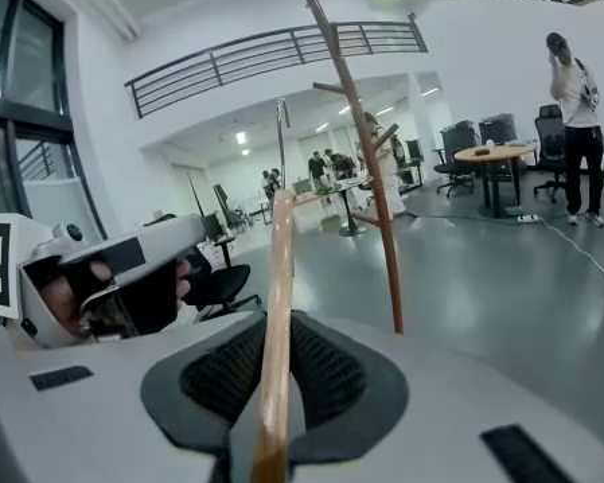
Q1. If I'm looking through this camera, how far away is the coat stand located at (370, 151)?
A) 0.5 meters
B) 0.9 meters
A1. A

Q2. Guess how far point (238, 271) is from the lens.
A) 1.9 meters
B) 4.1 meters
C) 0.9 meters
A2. A

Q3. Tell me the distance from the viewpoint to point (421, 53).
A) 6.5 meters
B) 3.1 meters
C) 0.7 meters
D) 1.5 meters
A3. B

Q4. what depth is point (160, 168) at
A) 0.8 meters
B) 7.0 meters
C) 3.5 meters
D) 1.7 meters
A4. C

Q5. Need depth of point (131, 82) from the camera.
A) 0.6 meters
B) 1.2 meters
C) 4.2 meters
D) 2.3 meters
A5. D

